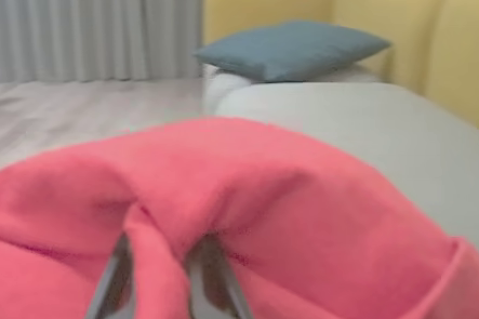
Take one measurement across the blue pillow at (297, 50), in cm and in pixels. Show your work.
Physical size ≈ 51.5 cm
Edge pixels: (218, 66), (373, 35)
Apparent size = sqrt((373 - 218)^2 + (66 - 35)^2) = 158 px
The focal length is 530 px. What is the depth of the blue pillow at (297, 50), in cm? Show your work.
Depth = focal length * physical size / apparent size = 530 * 51.5 / 158 = 172.8 cm
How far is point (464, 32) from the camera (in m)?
1.297
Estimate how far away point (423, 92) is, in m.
1.558
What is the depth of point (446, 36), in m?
1.394
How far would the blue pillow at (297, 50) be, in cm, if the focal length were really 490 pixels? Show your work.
Depth = focal length * physical size / apparent size = 490 * 51.5 / 158 = 159.7 cm
